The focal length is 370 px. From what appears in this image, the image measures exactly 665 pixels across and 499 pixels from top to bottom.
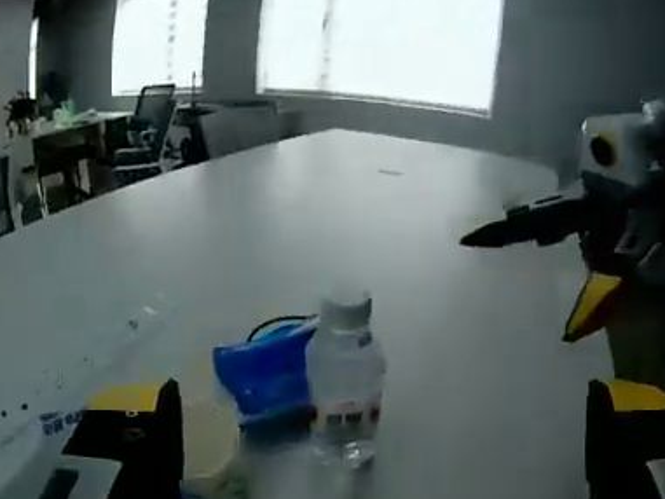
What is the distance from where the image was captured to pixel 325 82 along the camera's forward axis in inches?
94.14

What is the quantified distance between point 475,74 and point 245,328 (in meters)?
2.01

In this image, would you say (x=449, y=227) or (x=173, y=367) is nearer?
(x=173, y=367)

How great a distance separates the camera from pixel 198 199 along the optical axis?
2.839 feet

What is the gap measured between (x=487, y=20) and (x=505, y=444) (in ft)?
7.09

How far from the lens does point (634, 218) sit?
0.20 m

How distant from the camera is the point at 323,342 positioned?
0.24 metres

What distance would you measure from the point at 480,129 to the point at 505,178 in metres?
1.02

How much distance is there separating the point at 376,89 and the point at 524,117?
0.97 m

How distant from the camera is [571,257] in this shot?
60.6 centimetres

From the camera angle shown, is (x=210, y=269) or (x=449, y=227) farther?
(x=449, y=227)

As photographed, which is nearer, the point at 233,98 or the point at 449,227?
the point at 449,227

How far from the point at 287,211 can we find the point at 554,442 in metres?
0.66

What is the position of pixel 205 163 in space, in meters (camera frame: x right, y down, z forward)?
(-0.425, -0.268, 1.148)

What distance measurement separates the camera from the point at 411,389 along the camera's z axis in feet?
1.23

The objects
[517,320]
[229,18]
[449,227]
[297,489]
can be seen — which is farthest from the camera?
[229,18]

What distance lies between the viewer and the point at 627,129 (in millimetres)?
197

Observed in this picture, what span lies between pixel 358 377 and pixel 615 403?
18.6 cm

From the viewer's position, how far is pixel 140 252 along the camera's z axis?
0.63 metres

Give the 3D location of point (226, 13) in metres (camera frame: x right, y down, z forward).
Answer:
(-0.951, -1.839, 2.475)

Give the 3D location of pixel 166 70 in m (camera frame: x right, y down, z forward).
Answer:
(-1.736, -1.687, 3.141)

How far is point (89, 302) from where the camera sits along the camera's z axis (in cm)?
49.1

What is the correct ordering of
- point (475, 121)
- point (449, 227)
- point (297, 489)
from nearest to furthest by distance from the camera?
point (297, 489) → point (449, 227) → point (475, 121)
